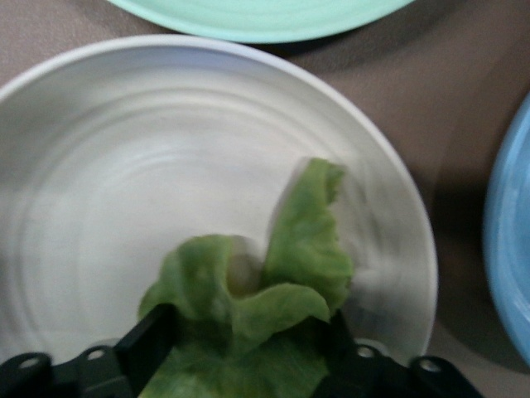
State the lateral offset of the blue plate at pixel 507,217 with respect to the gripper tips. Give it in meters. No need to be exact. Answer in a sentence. The left/right displacement of the blue plate at pixel 507,217 relative to the tool tip is 0.11 meters right.
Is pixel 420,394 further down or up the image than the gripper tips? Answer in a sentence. In the image, pixel 420,394 appears further down.
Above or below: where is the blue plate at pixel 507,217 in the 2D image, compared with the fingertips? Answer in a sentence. The blue plate at pixel 507,217 appears above the fingertips in the 2D image.
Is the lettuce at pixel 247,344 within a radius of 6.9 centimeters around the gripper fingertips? Yes.
